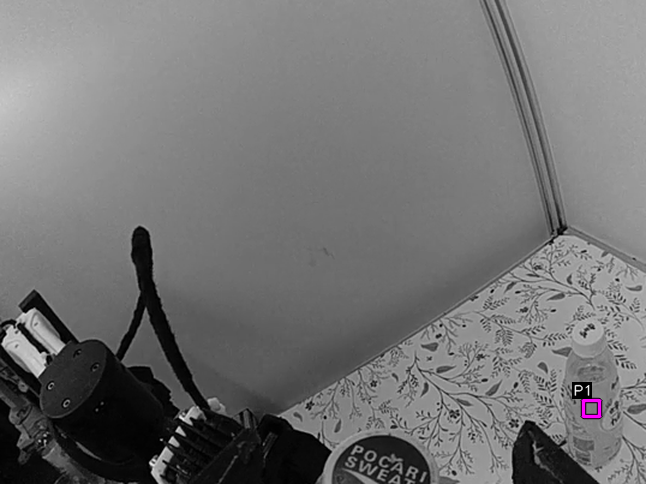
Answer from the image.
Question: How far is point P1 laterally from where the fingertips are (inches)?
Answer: right 7.7

